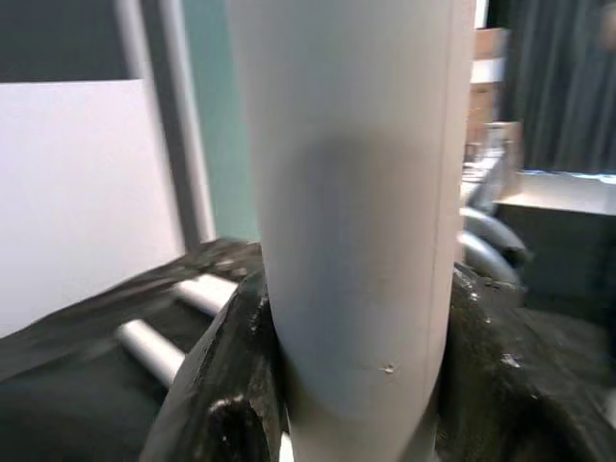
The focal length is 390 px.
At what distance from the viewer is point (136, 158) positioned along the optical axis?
2.387 ft

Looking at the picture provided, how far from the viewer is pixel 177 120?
79.7 cm

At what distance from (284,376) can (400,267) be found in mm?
30

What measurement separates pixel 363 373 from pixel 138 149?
77.3cm

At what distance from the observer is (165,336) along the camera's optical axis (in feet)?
1.624

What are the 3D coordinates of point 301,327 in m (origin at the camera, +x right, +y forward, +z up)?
(-0.002, 0.061, -0.015)

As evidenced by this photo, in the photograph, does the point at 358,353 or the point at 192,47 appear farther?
the point at 192,47

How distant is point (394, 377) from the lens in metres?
0.061

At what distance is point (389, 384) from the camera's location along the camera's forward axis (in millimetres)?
61

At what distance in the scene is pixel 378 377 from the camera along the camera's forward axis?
6.1 cm

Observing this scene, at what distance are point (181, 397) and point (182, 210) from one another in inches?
32.20

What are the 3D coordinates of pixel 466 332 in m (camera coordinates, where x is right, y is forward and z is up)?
(0.024, 0.061, -0.016)

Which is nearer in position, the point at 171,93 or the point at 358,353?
the point at 358,353

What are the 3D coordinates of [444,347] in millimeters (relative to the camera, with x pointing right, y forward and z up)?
(22, 66, -20)

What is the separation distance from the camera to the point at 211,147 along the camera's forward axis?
877 mm

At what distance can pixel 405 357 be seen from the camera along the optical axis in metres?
0.060

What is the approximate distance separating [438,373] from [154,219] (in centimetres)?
78.4

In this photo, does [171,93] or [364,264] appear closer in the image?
[364,264]

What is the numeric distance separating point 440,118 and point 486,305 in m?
0.031

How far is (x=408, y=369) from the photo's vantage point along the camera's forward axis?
61mm

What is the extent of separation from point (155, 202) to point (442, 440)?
785mm
